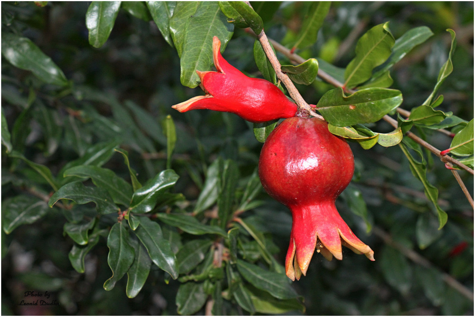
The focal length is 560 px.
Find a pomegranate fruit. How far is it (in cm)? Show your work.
Location: (310, 188)
Opposite edges: (297, 116), (327, 259)
Span in the image = sqrt((327 - 297)**2 + (259 - 116)**2) = 146 px
Actual span ~ 5.8 cm
Depth = focal length * actual span / span in the image = 560 * 5.8 / 146 = 22.2 cm
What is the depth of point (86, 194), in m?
0.262
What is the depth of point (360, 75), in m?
0.311
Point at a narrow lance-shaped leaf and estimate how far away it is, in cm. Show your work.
Location: (358, 105)
Opposite edges: (318, 110), (401, 99)
Span in the image = sqrt((401 - 318)**2 + (110 - 99)**2) = 84 px
Actual span ~ 3.3 cm
Depth = focal length * actual span / span in the image = 560 * 3.3 / 84 = 22.0 cm
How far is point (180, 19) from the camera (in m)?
0.255
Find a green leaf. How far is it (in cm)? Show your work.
Location: (427, 186)
Opposite edges: (403, 139), (445, 222)
Span in the image = sqrt((445 - 403)**2 + (222 - 139)**2) = 93 px
Actual span ~ 4.5 cm
Depth = focal length * actual span / span in the image = 560 * 4.5 / 93 = 27.1 cm
